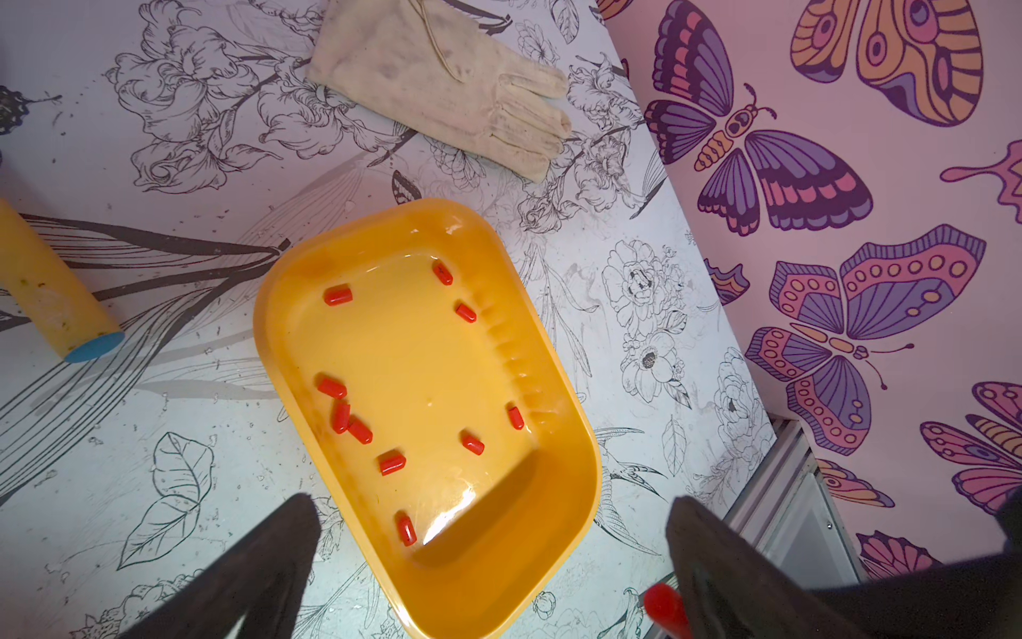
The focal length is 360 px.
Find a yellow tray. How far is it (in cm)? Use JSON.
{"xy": [576, 469], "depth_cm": 28.9}
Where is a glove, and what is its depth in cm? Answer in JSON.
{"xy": [443, 83], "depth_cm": 33.6}
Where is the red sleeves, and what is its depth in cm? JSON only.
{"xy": [339, 296], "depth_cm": 25.9}
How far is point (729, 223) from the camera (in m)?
0.502
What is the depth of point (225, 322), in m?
0.233
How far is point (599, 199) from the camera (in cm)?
41.7
